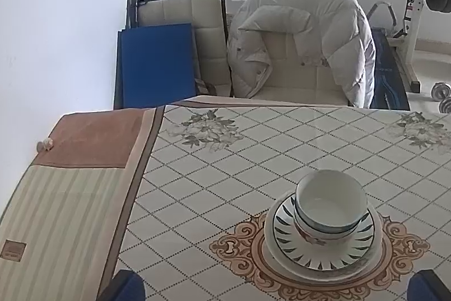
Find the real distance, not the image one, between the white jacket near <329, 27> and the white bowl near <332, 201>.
89.6 centimeters
